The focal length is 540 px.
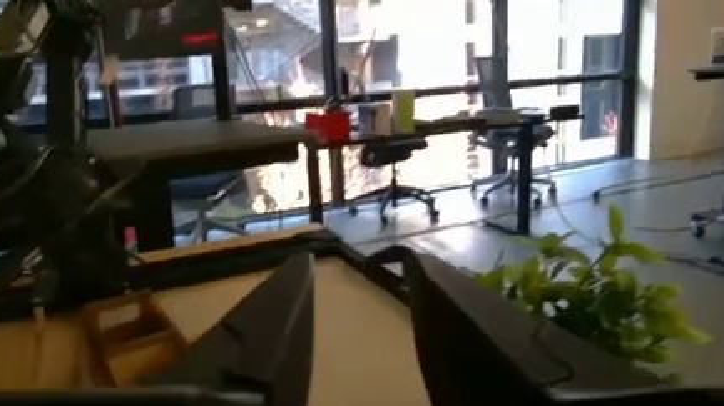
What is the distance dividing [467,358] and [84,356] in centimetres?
59.1

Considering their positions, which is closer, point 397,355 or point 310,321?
point 310,321

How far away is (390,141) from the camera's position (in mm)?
2631

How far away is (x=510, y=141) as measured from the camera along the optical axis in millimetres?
4028

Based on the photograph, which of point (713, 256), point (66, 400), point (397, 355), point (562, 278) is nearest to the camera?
point (66, 400)

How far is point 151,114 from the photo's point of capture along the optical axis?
321.9 cm

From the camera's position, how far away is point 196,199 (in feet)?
10.130

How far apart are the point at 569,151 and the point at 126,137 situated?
4.432m

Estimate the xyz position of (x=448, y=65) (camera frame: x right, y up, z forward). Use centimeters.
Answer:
(68.2, 109.2, 436.4)

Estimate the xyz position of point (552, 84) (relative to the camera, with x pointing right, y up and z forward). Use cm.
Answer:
(163.6, 103.0, 481.2)

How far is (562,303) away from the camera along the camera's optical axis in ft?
1.293

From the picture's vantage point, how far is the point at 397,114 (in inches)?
103.71

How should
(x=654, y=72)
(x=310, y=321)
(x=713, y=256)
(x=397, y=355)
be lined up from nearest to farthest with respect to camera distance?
(x=310, y=321)
(x=397, y=355)
(x=713, y=256)
(x=654, y=72)

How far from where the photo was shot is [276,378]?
63 mm

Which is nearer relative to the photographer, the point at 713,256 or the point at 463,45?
the point at 713,256

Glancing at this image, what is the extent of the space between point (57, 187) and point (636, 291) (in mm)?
497

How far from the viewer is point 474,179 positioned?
14.354ft

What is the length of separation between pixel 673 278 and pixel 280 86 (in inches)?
102.15

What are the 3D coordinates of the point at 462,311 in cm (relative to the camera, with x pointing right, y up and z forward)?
(1.4, -1.6, 8.0)

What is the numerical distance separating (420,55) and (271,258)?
368.3 cm

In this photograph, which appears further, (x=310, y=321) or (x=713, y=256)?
(x=713, y=256)

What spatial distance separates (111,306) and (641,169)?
16.519 feet

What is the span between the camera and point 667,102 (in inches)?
193.56
